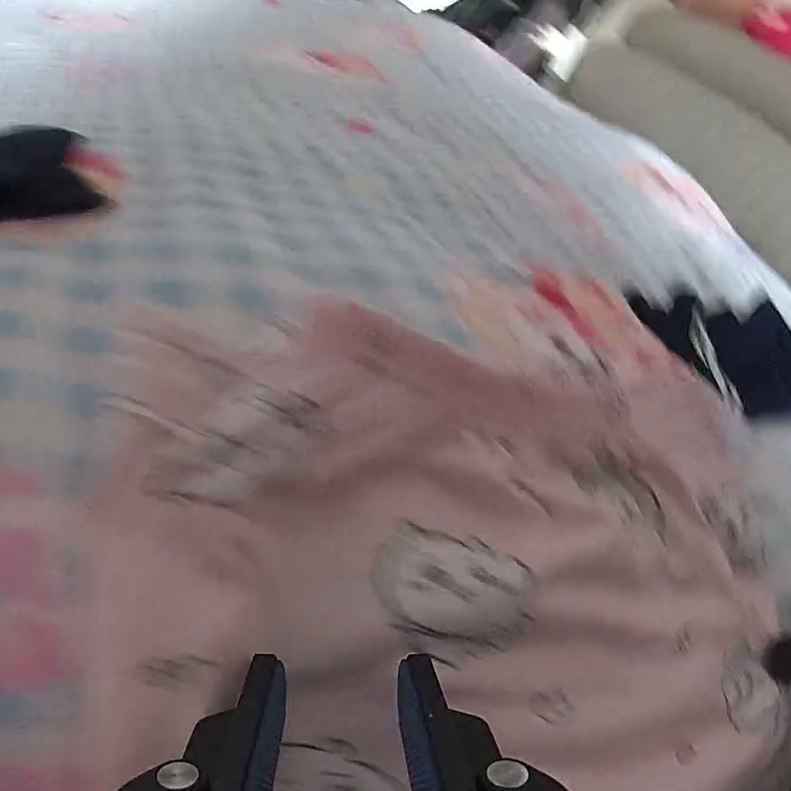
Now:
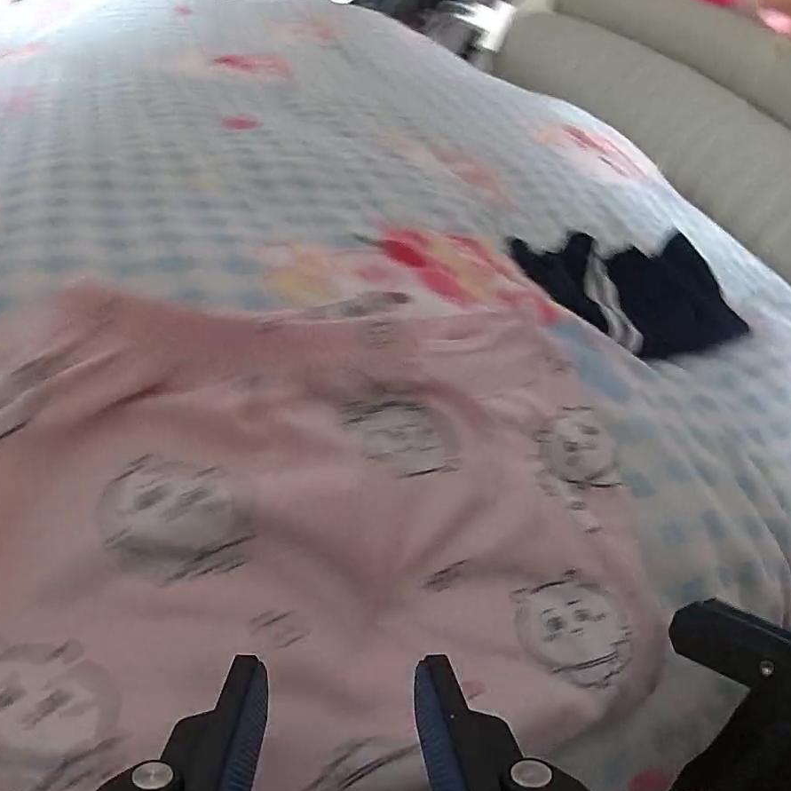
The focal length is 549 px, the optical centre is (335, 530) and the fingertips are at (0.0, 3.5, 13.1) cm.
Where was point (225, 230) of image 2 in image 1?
[393, 244]
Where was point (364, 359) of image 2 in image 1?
[603, 428]
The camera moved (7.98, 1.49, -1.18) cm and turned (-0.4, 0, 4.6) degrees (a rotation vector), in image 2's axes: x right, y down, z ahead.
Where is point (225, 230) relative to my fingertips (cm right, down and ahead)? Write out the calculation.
Same point in image 1: (393, 244)
Lens distortion: too large to triangulate
Depth by eye ≈ 26.6 cm
Right of the camera ≈ -6.1 cm
Down from the camera ≈ -16.6 cm
From the fingertips = (right, down, depth) − fingertips = (-6.1, -16.6, 26.6) − (0.0, 3.5, 13.1) = (-6.1, -20.1, 13.5) cm
Would closing now pinch that exact spot? no
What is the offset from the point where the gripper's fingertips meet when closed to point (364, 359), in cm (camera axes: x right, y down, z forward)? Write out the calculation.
Same point in image 1: (603, 428)
Lens distortion: too large to triangulate
Depth by eye ≈ 18.6 cm
Right of the camera ≈ 1.0 cm
Down from the camera ≈ -6.0 cm
From the fingertips = (right, down, depth) − fingertips = (1.0, -6.0, 18.6) − (0.0, 3.5, 13.1) = (1.0, -9.5, 5.5) cm
Would closing now pinch that exact spot? no
